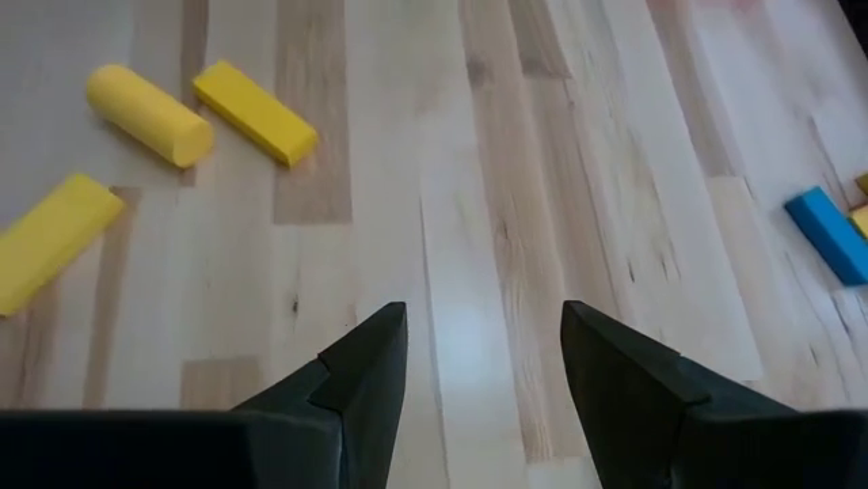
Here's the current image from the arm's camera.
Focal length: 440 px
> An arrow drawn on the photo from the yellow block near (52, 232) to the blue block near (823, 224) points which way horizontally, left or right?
right
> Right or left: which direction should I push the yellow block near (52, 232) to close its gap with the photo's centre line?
right
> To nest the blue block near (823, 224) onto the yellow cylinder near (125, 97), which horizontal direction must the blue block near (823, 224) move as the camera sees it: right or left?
left
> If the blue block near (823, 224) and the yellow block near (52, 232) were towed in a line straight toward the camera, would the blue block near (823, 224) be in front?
no
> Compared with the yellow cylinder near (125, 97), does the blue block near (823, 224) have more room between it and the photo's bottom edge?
no
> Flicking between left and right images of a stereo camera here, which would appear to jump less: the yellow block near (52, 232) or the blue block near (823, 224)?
the blue block
